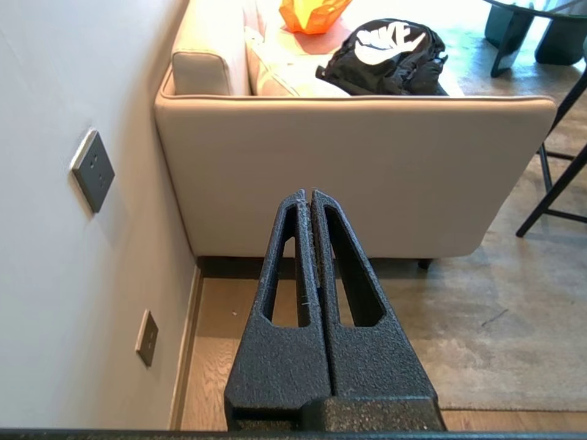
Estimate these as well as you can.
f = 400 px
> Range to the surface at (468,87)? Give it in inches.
86.1
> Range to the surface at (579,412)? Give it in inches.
41.9
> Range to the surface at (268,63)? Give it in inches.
40.1
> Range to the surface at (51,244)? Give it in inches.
17.1
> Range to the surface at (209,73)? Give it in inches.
31.1
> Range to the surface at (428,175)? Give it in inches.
37.4
